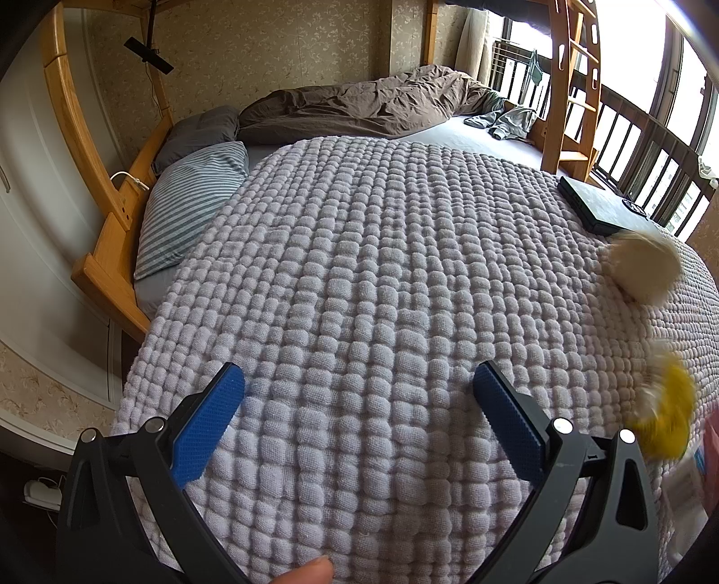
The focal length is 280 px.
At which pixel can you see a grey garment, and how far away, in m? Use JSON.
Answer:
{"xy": [503, 119], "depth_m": 1.207}

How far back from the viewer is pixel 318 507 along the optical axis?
7.9 cm

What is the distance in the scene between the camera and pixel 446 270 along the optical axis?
5.59 inches

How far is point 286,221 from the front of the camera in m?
0.165

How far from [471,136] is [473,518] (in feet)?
5.086

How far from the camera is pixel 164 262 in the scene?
24.88 inches

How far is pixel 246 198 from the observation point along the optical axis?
0.596ft

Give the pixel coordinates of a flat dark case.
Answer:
(597, 205)

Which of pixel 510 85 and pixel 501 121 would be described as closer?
pixel 501 121

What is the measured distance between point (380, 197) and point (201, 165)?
3.018 ft

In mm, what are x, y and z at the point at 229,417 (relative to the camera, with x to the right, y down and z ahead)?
(-48, 47, 90)

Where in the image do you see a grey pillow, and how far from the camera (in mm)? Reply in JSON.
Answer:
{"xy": [197, 134], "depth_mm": 1036}

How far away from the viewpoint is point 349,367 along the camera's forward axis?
112 mm

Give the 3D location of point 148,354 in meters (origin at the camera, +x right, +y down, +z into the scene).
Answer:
(-0.109, 0.032, 0.112)

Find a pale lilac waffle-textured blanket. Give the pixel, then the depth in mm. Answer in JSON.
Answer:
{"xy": [382, 269], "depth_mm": 143}

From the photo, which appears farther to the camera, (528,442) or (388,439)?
(388,439)

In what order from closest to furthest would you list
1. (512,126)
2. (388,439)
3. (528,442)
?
(528,442)
(388,439)
(512,126)

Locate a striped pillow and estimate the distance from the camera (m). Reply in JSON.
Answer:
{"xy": [193, 202], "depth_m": 0.672}

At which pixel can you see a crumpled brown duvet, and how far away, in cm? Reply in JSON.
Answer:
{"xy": [359, 105], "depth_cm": 122.7}

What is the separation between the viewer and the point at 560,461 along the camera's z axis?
0.045 meters

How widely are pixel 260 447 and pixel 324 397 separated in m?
0.034

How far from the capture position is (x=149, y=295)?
2.037 ft

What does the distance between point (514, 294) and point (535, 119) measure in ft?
5.413
